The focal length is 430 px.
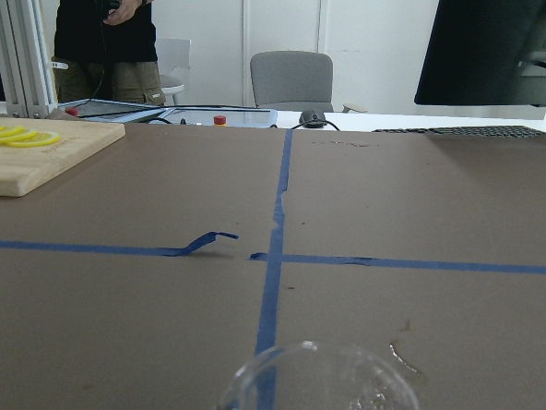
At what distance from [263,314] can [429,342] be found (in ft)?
0.302

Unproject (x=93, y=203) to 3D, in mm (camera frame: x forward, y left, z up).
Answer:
(387, 162, 1)

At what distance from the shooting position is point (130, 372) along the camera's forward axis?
204mm

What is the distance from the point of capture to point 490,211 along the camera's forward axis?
1.297 ft

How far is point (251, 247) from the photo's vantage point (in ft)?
1.053

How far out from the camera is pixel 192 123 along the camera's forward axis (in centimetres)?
102.1

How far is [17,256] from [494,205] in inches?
16.05

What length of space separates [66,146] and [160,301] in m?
0.310

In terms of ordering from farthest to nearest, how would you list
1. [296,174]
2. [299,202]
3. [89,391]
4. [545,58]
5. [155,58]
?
[155,58], [545,58], [296,174], [299,202], [89,391]

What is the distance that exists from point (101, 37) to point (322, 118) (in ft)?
3.004

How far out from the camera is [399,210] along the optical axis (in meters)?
0.393

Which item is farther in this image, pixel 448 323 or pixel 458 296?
pixel 458 296

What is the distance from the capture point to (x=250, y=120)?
1.048m

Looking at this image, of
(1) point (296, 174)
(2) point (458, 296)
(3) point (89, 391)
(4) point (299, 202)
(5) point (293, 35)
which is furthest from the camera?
(5) point (293, 35)

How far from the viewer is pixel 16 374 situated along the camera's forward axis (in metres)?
0.201

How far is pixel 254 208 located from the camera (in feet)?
1.275

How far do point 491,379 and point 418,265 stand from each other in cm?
10.6

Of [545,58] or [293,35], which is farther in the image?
[293,35]

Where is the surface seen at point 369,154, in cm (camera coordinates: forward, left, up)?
(55.7, -12.6, 6.6)

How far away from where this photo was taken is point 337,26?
2.362 m

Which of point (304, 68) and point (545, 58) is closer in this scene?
point (545, 58)

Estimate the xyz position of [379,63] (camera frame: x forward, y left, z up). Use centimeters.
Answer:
(243.7, -60.8, 81.0)

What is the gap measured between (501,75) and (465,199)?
413 millimetres
